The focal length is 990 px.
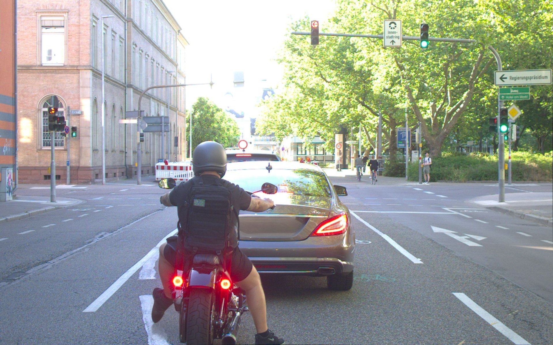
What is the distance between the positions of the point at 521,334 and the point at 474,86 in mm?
62716

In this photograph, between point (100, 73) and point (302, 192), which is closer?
point (302, 192)

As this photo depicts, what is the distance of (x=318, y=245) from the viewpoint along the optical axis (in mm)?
9893

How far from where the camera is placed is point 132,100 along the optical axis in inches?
2449

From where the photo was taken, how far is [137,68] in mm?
62888

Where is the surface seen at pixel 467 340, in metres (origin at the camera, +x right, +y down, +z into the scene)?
(1.62, 1.44, 8.30)

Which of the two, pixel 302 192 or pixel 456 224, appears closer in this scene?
pixel 302 192

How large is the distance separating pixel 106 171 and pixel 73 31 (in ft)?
24.5

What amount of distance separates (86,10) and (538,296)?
42.4 meters

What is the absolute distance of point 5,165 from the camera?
102ft

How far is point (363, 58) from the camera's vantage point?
2449 inches

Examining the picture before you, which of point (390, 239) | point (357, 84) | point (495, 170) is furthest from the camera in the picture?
point (357, 84)

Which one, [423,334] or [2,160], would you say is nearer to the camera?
[423,334]

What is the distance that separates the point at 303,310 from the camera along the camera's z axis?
9.85 meters

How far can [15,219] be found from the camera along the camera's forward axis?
23.9m

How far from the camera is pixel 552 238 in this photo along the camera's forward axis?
19.1 metres

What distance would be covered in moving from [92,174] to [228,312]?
44548 millimetres

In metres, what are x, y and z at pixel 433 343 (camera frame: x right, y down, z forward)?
(1.31, 1.43, 8.12)

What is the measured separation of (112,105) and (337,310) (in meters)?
42.3

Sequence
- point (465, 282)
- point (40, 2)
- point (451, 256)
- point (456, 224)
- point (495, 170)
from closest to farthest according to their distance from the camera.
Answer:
1. point (465, 282)
2. point (451, 256)
3. point (456, 224)
4. point (40, 2)
5. point (495, 170)

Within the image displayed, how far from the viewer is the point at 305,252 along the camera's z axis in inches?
390

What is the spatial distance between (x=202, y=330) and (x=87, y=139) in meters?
45.1

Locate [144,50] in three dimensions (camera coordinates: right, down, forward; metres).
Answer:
(-8.67, -7.86, 65.56)
